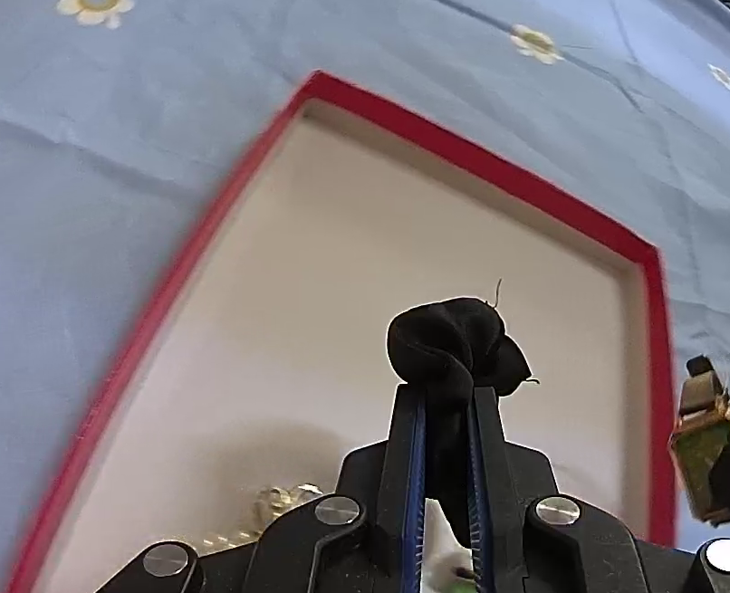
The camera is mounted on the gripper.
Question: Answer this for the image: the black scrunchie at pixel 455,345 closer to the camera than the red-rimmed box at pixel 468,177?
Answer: yes

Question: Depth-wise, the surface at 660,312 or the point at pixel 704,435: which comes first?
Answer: The point at pixel 704,435 sits closer.

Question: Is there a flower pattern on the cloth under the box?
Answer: Yes, the cloth has flowers on it.

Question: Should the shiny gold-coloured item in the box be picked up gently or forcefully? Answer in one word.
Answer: Gently

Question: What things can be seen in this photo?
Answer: A black gripper holding a piece of black fabric, a red-rimmed box with a pale inside, a shiny gold-coloured item, a blue flowered cloth and a small greenish-brown object at the right edge.

